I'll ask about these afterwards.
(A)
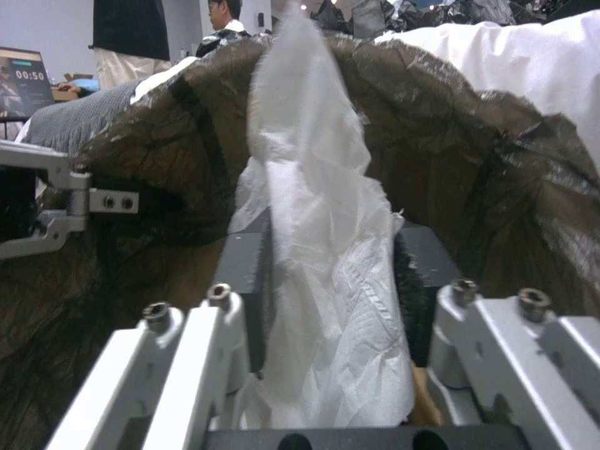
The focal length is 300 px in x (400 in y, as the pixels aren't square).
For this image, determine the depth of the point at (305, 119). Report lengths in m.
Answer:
0.120
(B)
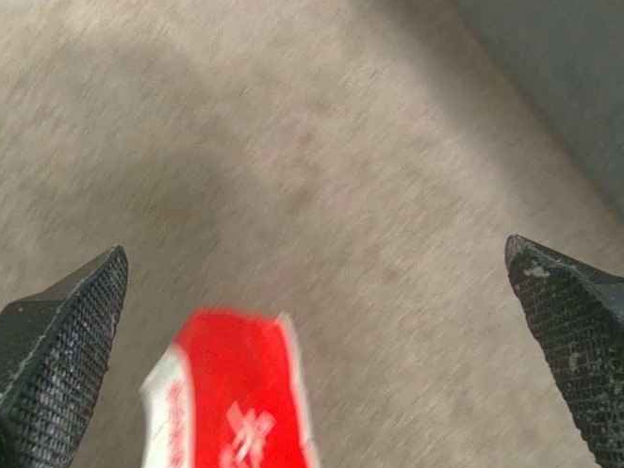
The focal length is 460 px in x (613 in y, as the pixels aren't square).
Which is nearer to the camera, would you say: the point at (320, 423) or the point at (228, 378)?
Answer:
point at (228, 378)
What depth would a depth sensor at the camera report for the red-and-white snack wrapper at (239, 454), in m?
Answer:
0.239
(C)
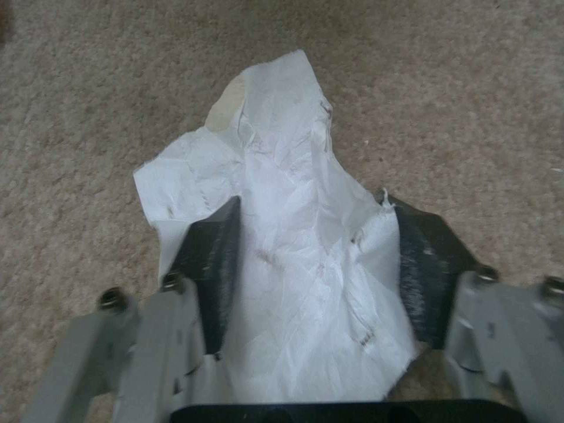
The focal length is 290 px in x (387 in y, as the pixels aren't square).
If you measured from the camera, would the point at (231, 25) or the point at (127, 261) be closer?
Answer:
point at (127, 261)
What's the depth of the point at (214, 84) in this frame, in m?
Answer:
0.162
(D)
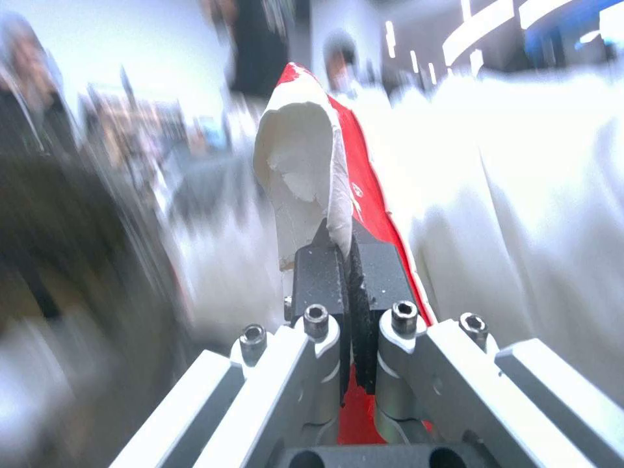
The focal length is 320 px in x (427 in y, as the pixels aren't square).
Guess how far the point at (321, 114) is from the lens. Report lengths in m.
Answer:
0.127
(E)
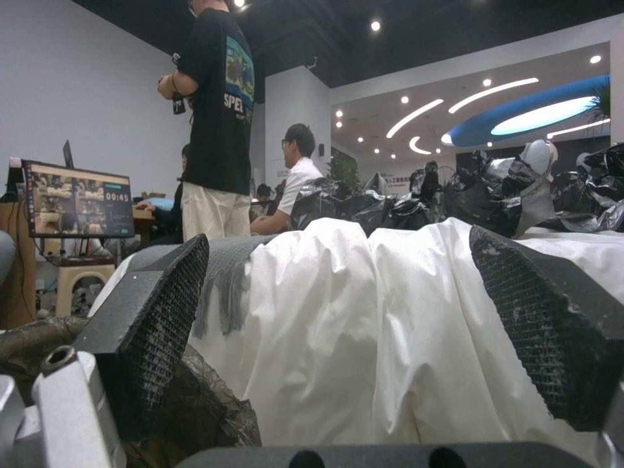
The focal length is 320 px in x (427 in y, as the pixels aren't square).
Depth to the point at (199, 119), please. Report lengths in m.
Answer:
1.244
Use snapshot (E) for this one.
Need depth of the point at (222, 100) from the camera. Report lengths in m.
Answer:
1.228
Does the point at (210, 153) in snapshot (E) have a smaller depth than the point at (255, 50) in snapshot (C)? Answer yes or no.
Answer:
No.
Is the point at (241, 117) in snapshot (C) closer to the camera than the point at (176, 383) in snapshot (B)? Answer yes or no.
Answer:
Yes.
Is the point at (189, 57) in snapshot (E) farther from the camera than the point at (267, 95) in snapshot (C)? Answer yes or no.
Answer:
Yes.
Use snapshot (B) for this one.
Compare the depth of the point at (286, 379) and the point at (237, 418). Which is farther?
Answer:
point at (286, 379)
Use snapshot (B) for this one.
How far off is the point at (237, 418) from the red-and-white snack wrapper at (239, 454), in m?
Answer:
0.015
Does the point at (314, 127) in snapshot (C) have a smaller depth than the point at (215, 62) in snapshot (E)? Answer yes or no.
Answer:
Yes.
